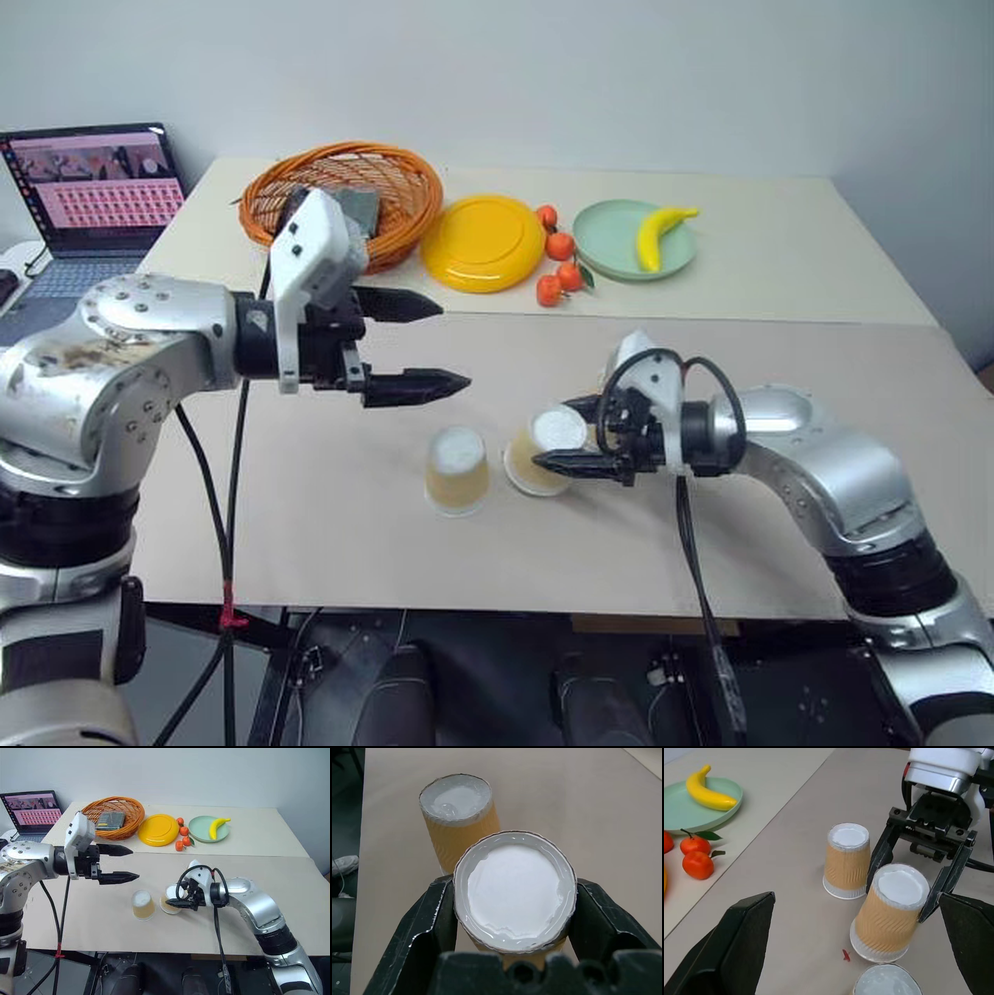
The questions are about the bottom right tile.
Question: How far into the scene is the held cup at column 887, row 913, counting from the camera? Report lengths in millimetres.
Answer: 215

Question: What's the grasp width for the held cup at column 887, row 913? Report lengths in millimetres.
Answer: 53

